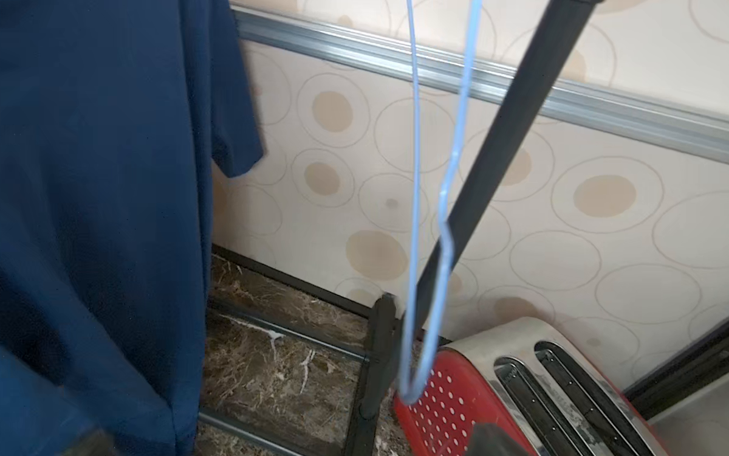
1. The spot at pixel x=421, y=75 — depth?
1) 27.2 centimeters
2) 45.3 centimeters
2)
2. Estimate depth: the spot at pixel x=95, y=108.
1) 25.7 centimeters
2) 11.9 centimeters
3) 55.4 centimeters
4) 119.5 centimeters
1)
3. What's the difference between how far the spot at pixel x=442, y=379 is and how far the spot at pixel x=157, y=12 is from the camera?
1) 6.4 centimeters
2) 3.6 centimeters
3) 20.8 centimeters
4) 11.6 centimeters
3)
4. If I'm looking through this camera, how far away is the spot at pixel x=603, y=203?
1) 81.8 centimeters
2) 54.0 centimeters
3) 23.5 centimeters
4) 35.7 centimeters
2)
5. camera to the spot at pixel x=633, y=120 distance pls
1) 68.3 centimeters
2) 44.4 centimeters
2)
